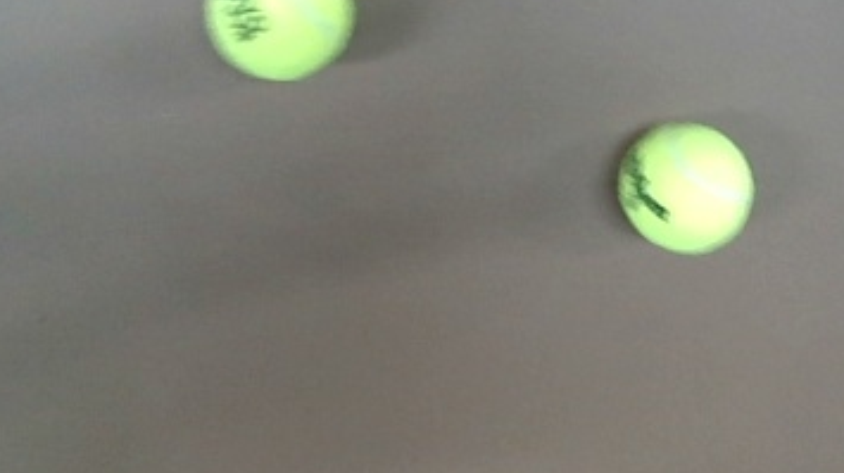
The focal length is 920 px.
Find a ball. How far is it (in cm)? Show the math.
Position in the image: (281, 13)
Endpoints: (205, 10), (355, 10)
Apparent span = 355 - 205 = 150 px
Real span ≈ 7.2 cm
Distance from the camera = focal length · real span / apparent span = 920 · 7.2 / 150 = 44.2 cm
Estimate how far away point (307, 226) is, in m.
0.534
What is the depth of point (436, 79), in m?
0.507
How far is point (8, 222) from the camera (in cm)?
53.1
